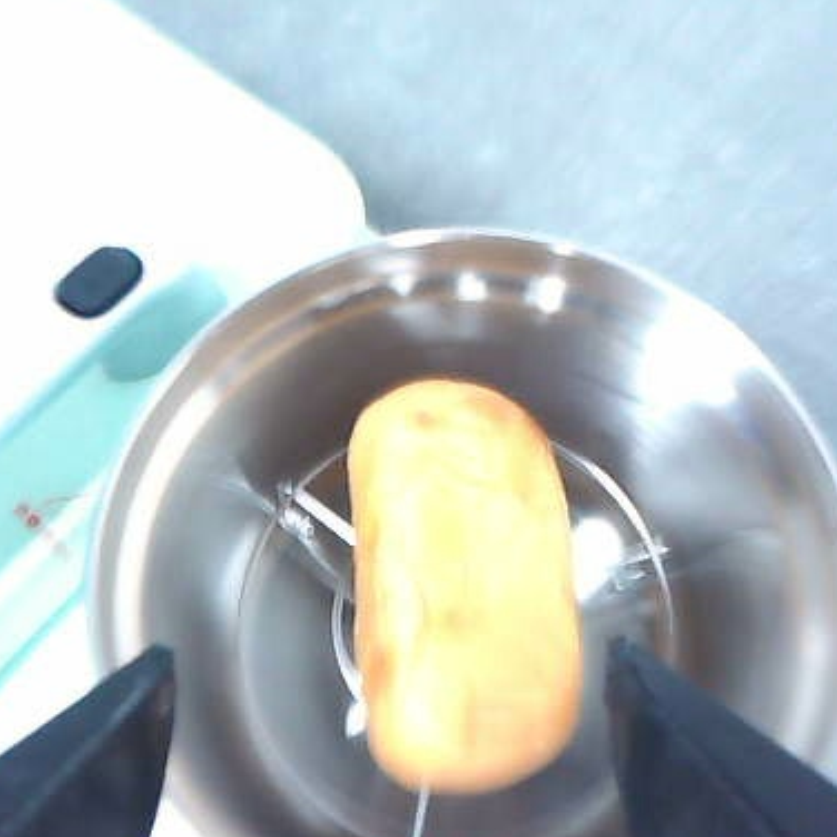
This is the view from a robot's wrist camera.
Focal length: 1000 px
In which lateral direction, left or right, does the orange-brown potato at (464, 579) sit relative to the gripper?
right
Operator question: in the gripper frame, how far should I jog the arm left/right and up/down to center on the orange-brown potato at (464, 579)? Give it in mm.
right by 15 / down by 30
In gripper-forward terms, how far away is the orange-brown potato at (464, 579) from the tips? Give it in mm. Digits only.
76
